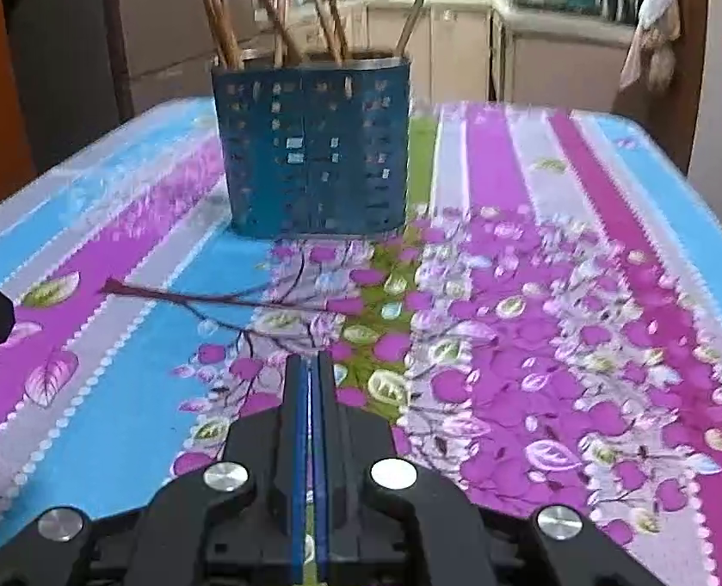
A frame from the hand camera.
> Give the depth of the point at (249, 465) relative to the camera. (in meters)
Roughly 0.088 m from the viewpoint.
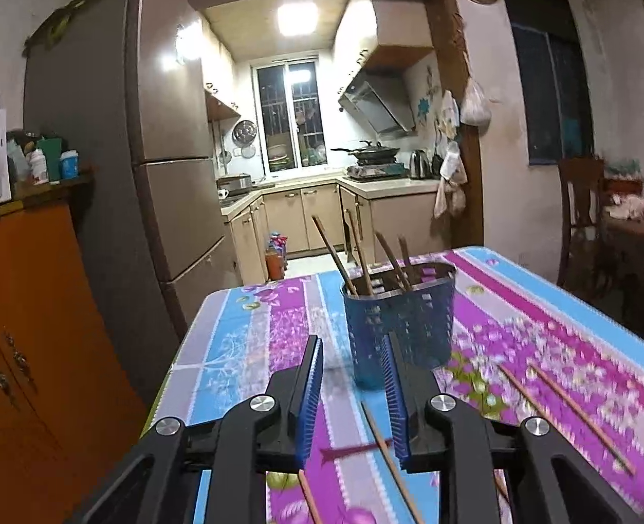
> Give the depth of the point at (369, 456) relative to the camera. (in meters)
Roughly 0.296 m from the viewpoint.
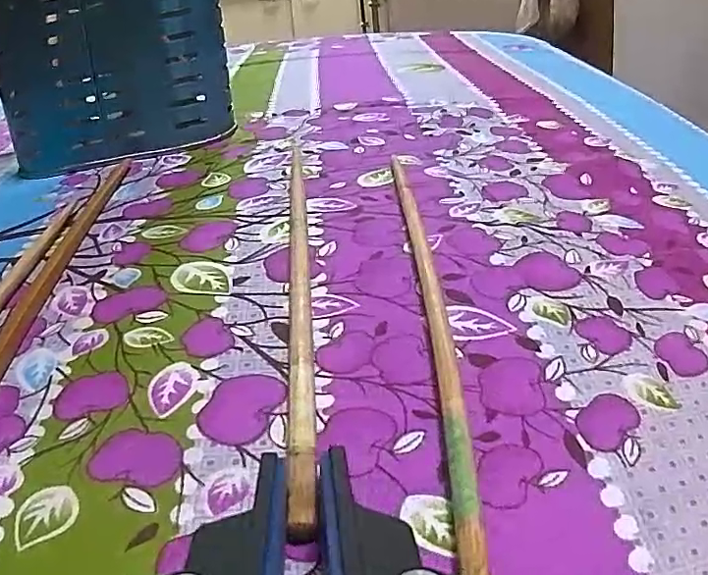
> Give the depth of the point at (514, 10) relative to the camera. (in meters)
Roughly 1.608 m from the viewpoint.
